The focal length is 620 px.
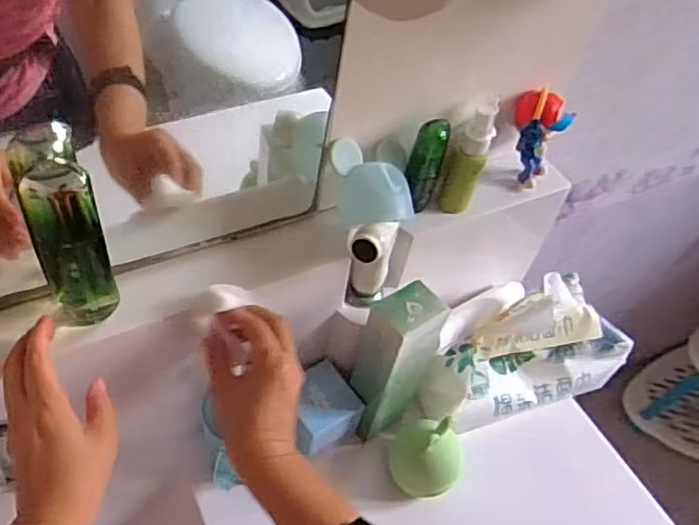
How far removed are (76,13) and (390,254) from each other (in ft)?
1.62

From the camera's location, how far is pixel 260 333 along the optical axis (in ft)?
1.51

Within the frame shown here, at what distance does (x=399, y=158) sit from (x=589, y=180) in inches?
14.51

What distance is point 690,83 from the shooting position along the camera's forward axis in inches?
30.80

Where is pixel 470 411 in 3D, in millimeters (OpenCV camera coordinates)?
(118, 151, 648)

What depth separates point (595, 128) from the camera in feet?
2.48

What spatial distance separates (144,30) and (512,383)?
169.4cm

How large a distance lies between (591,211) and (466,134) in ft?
1.38

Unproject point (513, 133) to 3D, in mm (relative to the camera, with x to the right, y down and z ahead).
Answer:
(148, -119, 628)

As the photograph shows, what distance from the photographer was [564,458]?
2.496ft

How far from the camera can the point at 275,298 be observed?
584 mm

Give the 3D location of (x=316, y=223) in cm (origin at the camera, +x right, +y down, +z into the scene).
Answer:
(-3.3, -3.4, 57.2)

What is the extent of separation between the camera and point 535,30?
601 mm

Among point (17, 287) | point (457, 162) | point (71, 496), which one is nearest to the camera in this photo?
point (71, 496)

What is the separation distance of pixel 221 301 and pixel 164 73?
1669 mm

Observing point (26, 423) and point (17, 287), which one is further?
point (17, 287)

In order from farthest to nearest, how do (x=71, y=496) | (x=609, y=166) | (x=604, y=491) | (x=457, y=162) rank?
1. (x=609, y=166)
2. (x=604, y=491)
3. (x=457, y=162)
4. (x=71, y=496)

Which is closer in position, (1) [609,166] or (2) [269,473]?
(2) [269,473]

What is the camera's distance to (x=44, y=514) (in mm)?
344

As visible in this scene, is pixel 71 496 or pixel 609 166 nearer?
pixel 71 496

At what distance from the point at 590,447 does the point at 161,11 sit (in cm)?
167.4

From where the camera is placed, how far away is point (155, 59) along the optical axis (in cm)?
193.8

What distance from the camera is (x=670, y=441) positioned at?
1.70 m
